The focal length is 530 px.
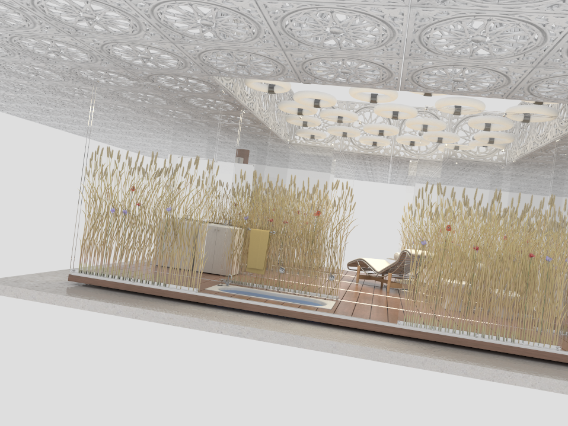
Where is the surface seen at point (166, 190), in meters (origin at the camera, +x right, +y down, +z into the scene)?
(-1.51, -0.29, 6.77)

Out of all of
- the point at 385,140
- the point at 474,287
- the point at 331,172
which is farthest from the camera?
the point at 385,140

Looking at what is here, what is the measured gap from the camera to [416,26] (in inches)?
171

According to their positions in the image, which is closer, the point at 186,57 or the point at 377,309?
the point at 186,57

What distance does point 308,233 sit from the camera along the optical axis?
7.67 meters

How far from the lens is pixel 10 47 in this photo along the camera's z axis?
6.70 m

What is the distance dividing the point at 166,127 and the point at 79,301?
2411mm

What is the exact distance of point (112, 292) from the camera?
6.80 metres

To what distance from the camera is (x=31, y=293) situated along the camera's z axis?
634 cm

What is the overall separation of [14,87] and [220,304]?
243 inches

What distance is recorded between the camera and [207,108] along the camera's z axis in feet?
22.0

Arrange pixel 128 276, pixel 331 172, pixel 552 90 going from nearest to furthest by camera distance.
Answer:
pixel 552 90 → pixel 128 276 → pixel 331 172

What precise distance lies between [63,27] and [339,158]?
3923mm

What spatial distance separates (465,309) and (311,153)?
3077 mm

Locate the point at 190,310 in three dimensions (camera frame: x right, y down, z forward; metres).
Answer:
(-1.13, 1.17, 6.34)

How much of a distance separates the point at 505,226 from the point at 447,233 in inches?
25.3

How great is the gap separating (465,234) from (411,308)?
3.48ft

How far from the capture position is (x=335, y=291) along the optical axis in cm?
758

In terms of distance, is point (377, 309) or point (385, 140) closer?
point (377, 309)

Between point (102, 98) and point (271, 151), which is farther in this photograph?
point (271, 151)

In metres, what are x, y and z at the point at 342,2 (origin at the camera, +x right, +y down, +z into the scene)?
(0.45, -1.62, 4.05)

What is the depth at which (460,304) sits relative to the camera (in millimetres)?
6062

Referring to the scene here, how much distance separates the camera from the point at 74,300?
6.23m
